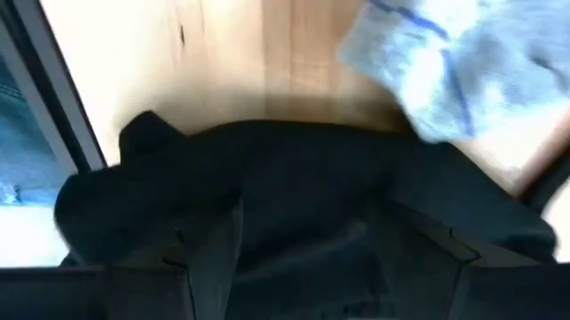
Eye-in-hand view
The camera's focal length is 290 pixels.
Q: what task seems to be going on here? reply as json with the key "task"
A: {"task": "handling dark fabric, maybe folding or picking up clothes"}
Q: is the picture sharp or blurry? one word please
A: blurry
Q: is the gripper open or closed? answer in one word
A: open
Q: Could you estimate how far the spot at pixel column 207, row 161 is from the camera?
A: It's 106 mm away.
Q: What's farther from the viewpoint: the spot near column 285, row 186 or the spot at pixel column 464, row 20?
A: It would be the spot near column 285, row 186.
